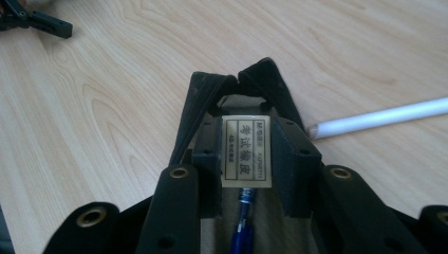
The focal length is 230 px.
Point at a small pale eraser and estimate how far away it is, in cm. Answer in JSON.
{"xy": [246, 165], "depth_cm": 9.5}
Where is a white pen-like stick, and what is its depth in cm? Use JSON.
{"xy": [433, 108], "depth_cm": 18.2}
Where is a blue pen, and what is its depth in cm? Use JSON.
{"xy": [243, 235], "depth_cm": 17.1}
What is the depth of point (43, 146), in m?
0.240
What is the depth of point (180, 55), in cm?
25.9
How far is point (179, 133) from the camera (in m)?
0.142
